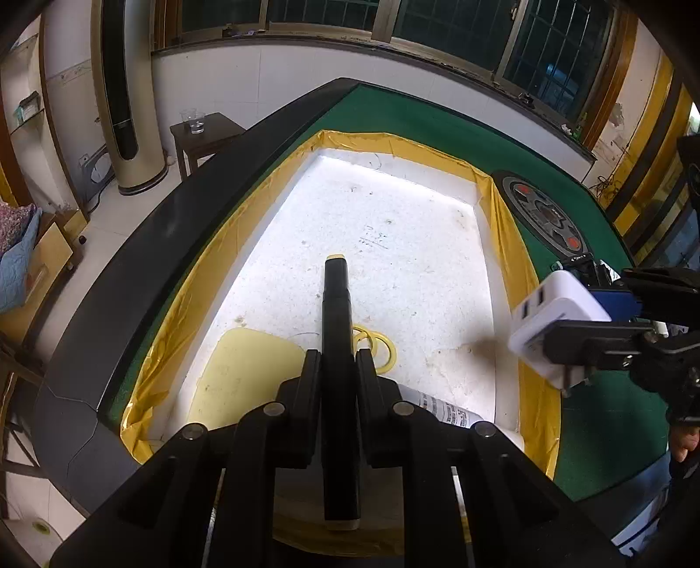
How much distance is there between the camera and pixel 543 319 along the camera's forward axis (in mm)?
79

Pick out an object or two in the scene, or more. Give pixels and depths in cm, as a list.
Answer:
- white tray (394,227): 19.9 cm
- black marker (336,350): 12.0 cm

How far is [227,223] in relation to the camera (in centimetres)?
12.4

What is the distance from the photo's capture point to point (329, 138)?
0.741 ft

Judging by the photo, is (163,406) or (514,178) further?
(514,178)

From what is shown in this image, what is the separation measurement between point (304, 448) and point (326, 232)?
0.145m

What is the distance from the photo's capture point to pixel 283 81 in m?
1.009

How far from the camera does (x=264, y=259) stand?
160mm

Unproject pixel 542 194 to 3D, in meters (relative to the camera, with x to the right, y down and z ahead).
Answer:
(0.351, -0.161, 0.343)

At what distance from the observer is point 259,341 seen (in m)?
0.131

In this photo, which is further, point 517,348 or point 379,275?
point 379,275

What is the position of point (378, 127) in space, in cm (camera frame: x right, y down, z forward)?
(5.8, -23.0, 33.4)

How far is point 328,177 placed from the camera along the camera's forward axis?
0.731 feet

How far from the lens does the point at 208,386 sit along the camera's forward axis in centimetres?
11.1

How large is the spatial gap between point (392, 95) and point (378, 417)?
2.201 feet

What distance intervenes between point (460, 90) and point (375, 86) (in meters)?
0.724

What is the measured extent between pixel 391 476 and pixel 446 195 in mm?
241
